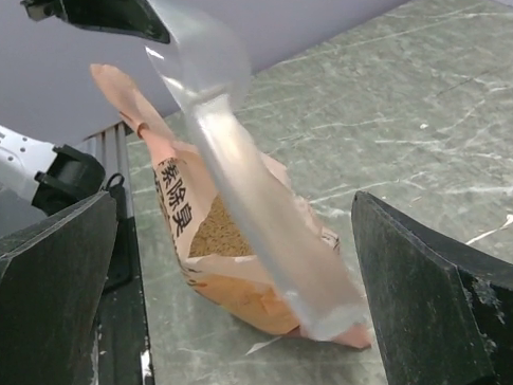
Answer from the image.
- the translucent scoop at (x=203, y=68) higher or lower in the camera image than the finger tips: higher
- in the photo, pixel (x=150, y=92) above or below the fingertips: above
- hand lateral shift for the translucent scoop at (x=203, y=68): left 1.6cm
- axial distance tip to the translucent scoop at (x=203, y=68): 7.6cm
